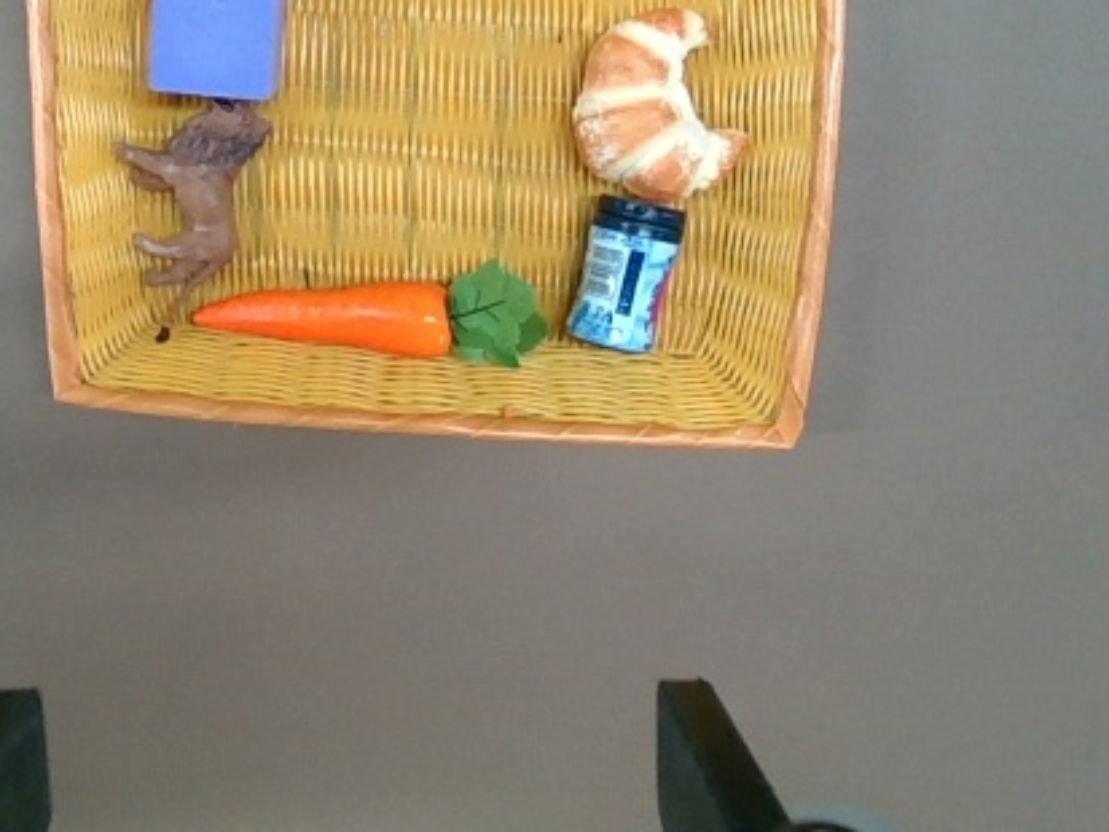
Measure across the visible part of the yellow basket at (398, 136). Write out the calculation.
Real size ≈ 39.4 cm
Edge pixels: (36, 117), (833, 161)
Size in the image = √((833 − 36)² + (161 − 117)²) = 798 px
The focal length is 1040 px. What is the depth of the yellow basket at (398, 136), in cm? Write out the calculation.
Depth = focal length × real size ÷ size in the image = 1040 × 39.4 ÷ 798 = 51.3 cm
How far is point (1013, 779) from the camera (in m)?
0.644
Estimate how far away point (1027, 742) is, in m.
0.640
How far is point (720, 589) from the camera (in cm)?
62.2
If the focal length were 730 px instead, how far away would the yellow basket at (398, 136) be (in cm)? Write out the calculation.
Depth = focal length × real size ÷ size in the image = 730 × 39.4 ÷ 798 = 36.0 cm
